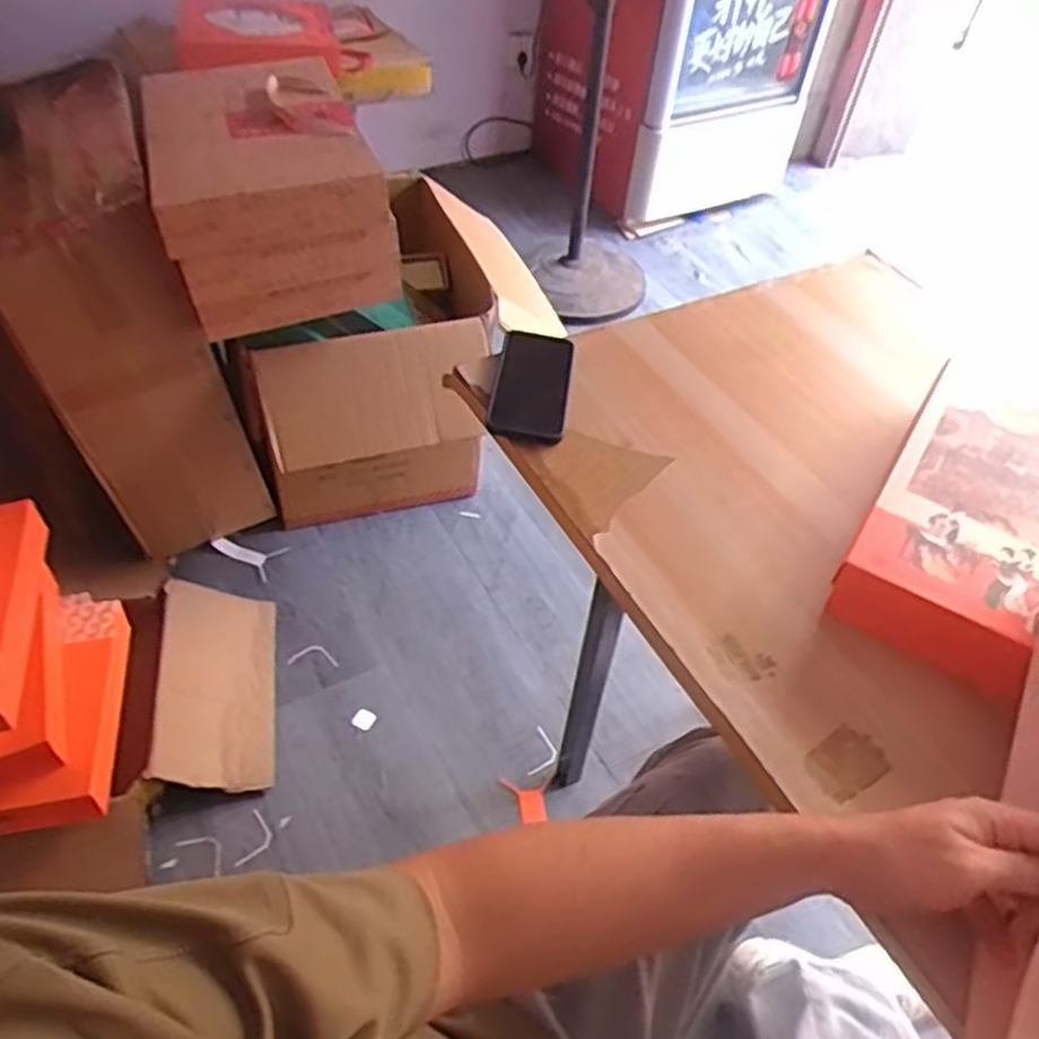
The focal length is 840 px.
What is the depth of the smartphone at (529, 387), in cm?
86.0
